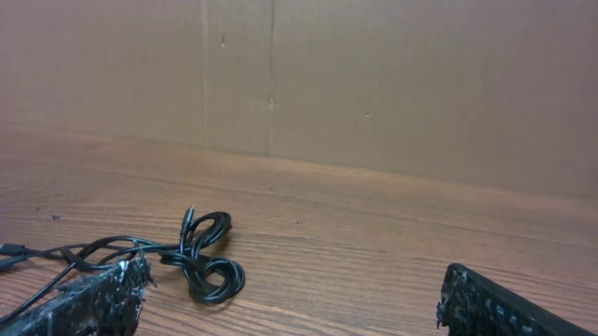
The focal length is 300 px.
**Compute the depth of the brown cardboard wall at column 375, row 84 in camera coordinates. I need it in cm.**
56.4 cm.

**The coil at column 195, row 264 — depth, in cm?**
30.3 cm.

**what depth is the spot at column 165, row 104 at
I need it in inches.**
26.0 in.

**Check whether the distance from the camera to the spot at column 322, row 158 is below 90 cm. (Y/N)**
Y.

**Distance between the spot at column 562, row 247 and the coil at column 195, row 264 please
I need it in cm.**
49.1 cm.

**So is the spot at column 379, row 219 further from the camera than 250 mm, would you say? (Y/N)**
Y.

